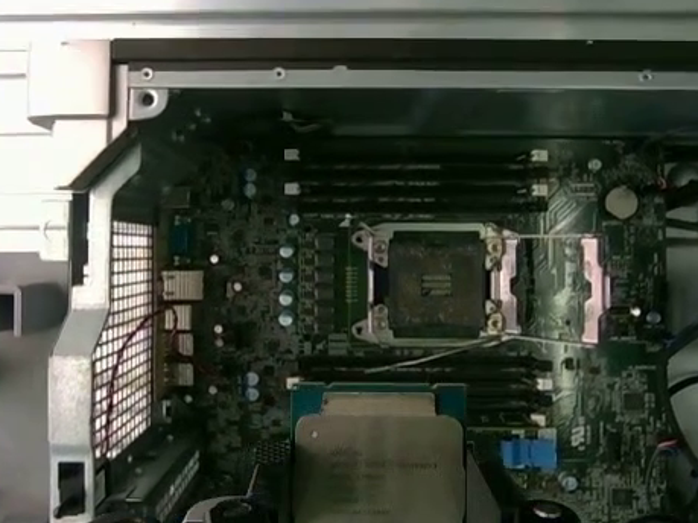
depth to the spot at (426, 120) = 32.5 cm
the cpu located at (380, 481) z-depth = 15.4 cm
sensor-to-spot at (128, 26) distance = 39.0 cm
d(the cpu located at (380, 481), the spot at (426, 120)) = 21.8 cm
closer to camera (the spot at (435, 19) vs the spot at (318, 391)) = the spot at (318, 391)
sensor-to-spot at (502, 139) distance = 36.8 cm
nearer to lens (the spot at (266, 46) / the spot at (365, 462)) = the spot at (365, 462)
